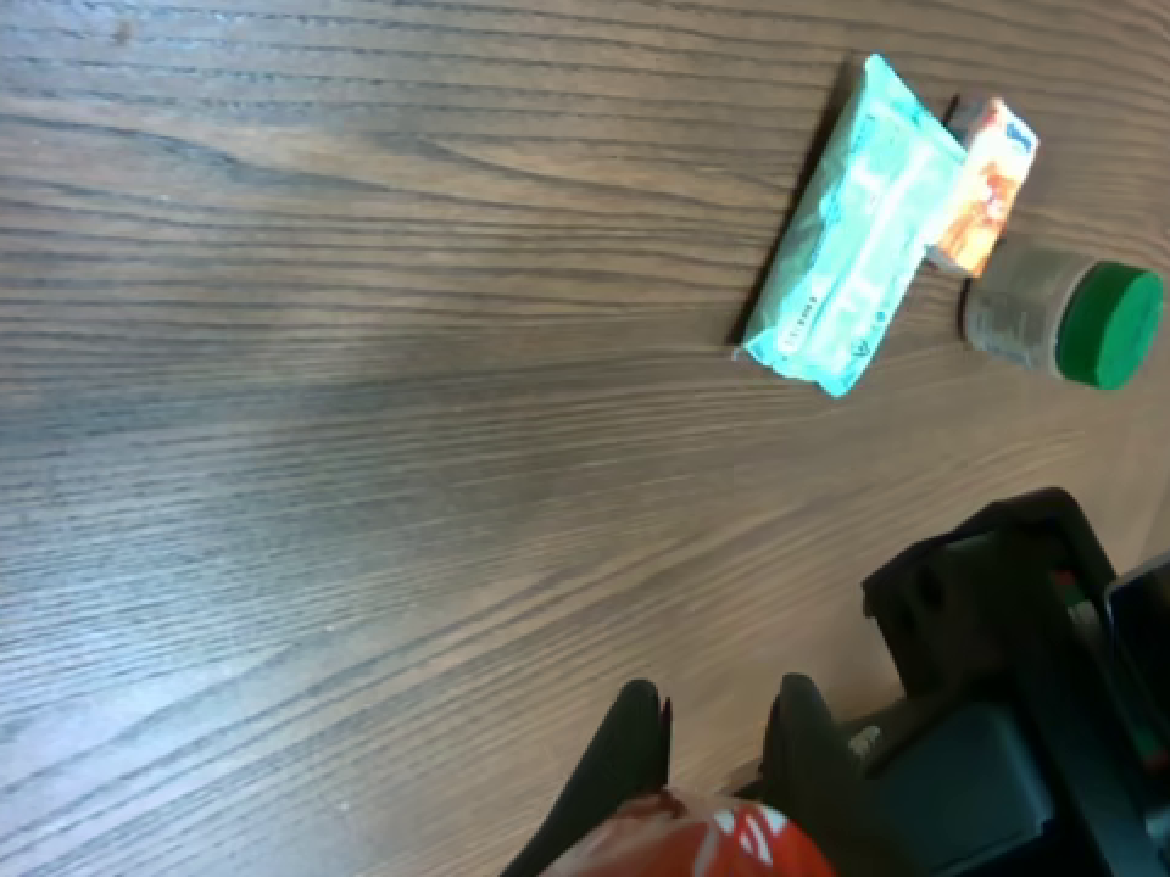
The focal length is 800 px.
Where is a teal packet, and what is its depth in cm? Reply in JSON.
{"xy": [876, 208], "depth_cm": 33.5}
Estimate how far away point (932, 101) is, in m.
0.371
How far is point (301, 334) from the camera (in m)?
0.228
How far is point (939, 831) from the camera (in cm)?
10.7
